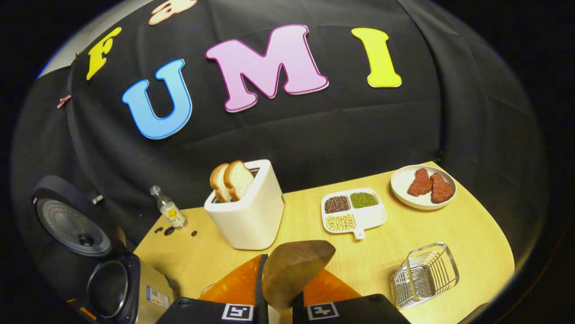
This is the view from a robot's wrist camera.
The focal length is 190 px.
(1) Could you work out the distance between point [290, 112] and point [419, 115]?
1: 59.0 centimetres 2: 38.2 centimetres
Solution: 1: 59.0 centimetres
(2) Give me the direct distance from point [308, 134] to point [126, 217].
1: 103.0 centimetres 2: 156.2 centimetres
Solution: 1: 103.0 centimetres
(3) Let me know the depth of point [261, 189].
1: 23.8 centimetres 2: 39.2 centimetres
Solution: 2: 39.2 centimetres
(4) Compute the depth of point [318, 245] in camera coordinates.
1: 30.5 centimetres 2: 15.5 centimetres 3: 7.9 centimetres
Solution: 3: 7.9 centimetres
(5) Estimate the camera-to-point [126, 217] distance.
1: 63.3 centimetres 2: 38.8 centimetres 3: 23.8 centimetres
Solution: 1: 63.3 centimetres
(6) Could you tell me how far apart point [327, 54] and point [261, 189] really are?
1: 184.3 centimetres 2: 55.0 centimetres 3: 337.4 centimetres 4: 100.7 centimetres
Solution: 2: 55.0 centimetres
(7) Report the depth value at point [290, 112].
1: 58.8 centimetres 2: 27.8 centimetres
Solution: 1: 58.8 centimetres
